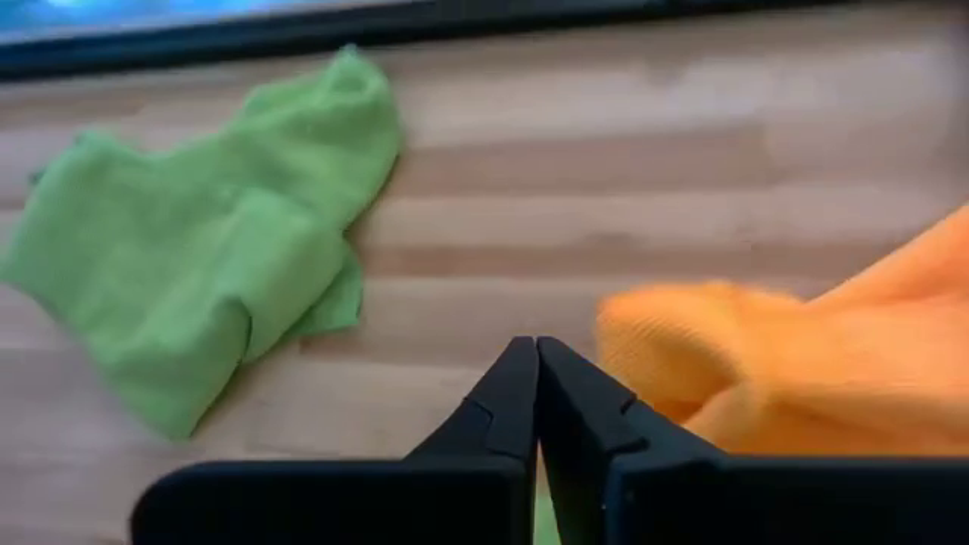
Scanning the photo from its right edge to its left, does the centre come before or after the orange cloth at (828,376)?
After

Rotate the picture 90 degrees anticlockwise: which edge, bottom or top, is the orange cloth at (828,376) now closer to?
Top

